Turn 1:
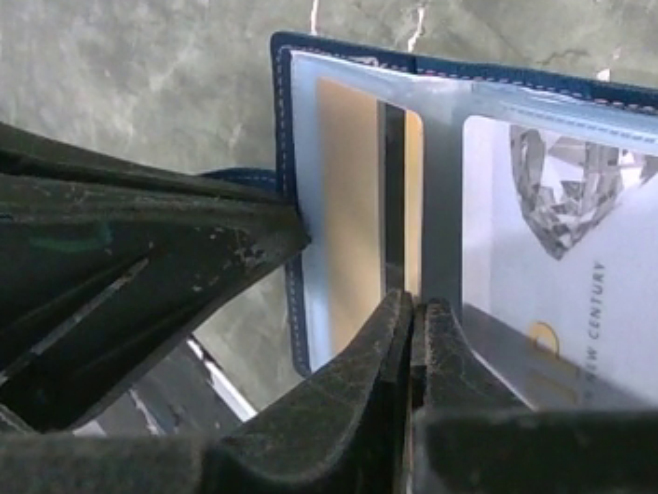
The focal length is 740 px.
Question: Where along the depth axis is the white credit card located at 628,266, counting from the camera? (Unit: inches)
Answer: 4.6

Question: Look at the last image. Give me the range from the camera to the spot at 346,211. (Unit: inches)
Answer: 7.3

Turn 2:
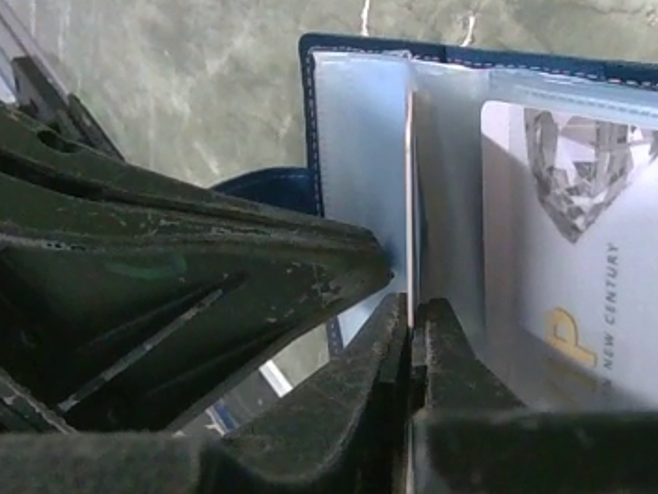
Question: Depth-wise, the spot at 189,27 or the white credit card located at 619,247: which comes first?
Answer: white credit card located at 619,247

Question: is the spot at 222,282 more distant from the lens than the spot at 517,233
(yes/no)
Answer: Yes

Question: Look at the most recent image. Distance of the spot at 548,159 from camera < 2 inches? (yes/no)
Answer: No

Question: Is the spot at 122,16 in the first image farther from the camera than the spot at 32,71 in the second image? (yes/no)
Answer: No

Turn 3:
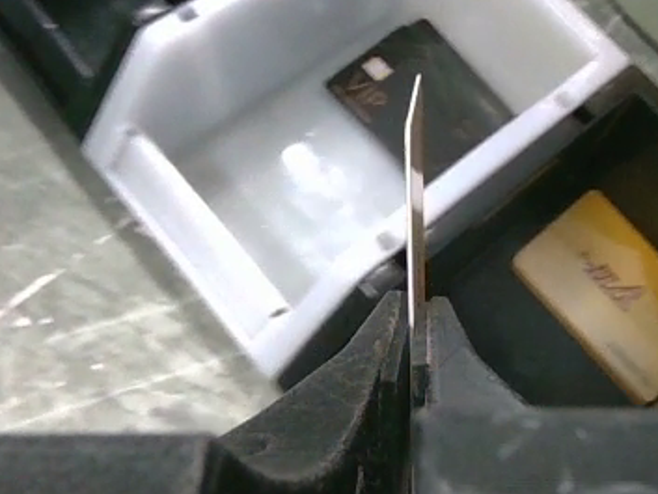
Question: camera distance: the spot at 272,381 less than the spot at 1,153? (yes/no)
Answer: Yes

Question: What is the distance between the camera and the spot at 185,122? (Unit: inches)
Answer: 12.6

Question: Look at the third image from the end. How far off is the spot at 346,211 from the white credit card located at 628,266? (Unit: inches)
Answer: 3.3

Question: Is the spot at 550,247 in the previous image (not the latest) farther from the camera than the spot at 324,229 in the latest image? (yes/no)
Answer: No

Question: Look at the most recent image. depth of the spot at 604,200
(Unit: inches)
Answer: 12.8

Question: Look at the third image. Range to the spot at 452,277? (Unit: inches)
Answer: 12.2

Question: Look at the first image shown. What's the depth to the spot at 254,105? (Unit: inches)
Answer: 8.6

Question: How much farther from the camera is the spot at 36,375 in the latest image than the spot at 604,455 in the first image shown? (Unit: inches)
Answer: 11.1

